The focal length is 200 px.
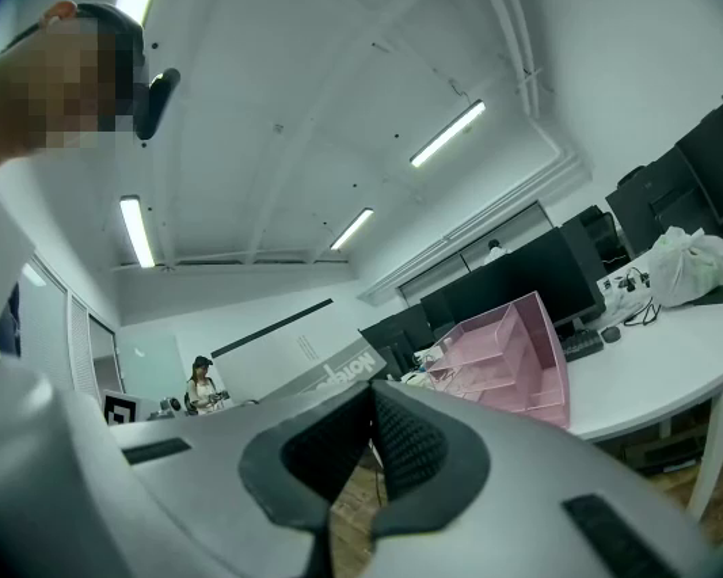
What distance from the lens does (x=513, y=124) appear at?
217.1cm

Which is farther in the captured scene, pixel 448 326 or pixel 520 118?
pixel 520 118

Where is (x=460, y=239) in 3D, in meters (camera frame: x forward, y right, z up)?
(3.326, 1.758, 0.867)

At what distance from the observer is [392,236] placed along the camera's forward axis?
417.8 cm

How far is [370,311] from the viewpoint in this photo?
4896 mm

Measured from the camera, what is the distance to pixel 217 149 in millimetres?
1693

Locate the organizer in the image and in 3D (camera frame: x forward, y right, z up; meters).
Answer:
(503, 358), at (0.384, 0.309, -0.160)

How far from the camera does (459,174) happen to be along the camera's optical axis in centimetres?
301.3

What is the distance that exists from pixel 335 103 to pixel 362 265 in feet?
11.31

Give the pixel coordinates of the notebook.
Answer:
[327,372]

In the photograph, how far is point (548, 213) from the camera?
2.46 m

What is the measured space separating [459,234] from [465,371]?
3.38m

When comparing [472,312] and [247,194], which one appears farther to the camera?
[247,194]

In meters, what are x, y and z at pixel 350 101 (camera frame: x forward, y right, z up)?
(1.763, -0.157, 2.083)

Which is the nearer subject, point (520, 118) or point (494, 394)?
point (494, 394)

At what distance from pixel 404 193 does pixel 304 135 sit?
2.30 m

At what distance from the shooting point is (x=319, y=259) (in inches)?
186.43

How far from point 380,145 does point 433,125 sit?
895 millimetres

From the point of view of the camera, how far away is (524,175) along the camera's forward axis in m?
2.35
